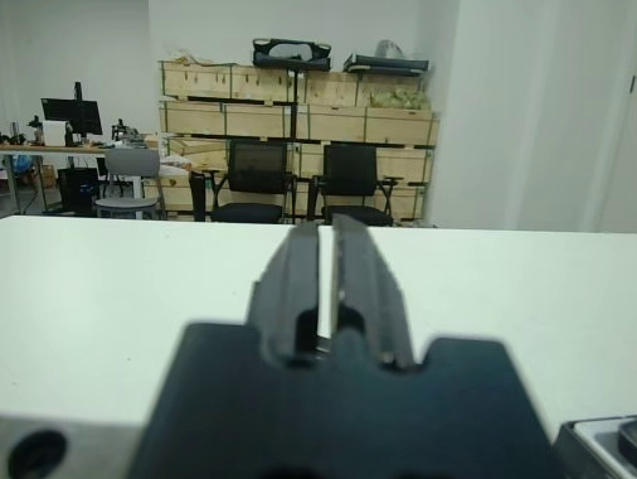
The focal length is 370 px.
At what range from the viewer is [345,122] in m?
2.985

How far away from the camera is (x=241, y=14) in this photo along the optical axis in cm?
317.0

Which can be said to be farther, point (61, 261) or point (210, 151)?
point (210, 151)

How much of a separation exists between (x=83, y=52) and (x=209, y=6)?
1702 mm

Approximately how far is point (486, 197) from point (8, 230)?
9.770 ft

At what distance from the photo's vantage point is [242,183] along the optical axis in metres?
2.889

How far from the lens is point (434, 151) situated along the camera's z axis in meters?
2.947

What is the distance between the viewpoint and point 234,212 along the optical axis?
2.588 meters

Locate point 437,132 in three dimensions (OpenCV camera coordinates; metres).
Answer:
(0.925, -0.825, 2.939)

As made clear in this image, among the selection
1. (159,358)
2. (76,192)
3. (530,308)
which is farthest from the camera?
(76,192)

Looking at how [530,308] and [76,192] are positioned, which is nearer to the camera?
[530,308]

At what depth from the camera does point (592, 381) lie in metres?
0.254

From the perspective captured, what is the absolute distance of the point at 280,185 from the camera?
2.903 m

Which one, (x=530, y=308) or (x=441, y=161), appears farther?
(x=441, y=161)

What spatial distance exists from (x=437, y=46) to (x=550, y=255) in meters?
2.785

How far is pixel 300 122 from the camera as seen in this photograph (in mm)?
2996

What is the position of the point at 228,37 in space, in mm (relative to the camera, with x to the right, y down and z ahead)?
(-750, -1681, 3204)

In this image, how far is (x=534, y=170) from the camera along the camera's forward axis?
2.886 meters

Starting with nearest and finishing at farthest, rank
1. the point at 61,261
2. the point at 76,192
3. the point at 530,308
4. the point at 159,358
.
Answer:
1. the point at 159,358
2. the point at 530,308
3. the point at 61,261
4. the point at 76,192

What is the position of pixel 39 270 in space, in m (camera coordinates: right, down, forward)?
(-0.328, 0.037, 0.436)

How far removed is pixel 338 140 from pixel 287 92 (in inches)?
21.20

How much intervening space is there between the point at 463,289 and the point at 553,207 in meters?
3.049

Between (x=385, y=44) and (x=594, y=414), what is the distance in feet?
11.340
